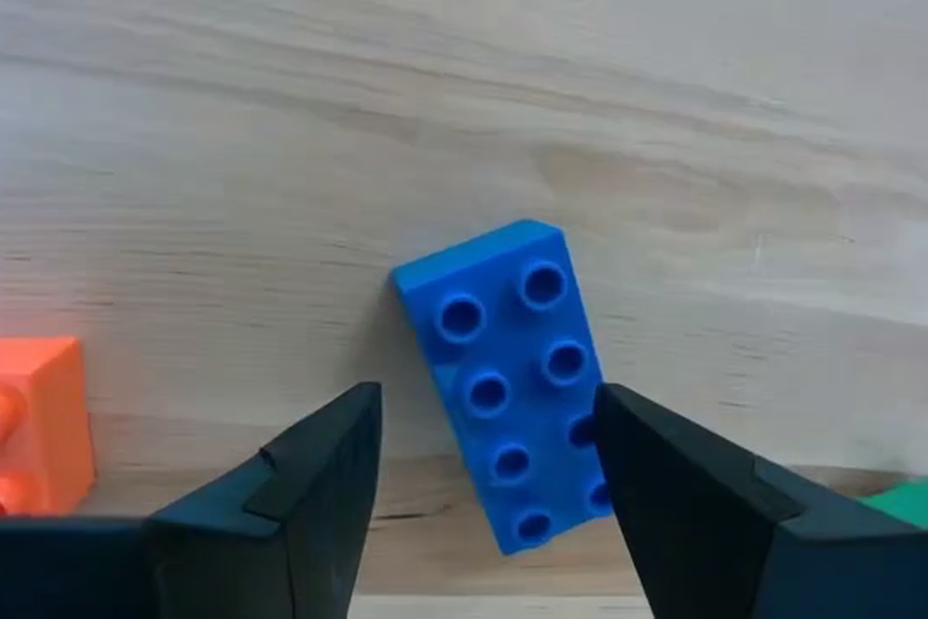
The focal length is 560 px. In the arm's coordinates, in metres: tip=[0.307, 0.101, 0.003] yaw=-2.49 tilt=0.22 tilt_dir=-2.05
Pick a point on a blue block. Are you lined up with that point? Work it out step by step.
Blue block: pixel (514, 382)
Where the gripper would land: (498, 411)
Gap right in the image: about 0.003 m
Gap up in the image: about 0.005 m
Image right, in the arm's axes = (cos(yaw), sin(yaw)) = (cos(-2.49), sin(-2.49)) = (-0.795, -0.606)
Image up, in the arm's axes = (-sin(yaw), cos(yaw)) = (0.606, -0.795)
Move = gap right * image right + gap up * image up = 0.003 * (-0.795, -0.606) + 0.005 * (0.606, -0.795) = (0.001, -0.006) m
Target = tip + move = (0.307, 0.101) + (0.001, -0.006) = (0.308, 0.095) m
Distance to move = sqrt(0.001^2 + (-0.006)^2) = 0.006 m
Lined up (within 0.02 m)? 0.006 < 0.02, so yes
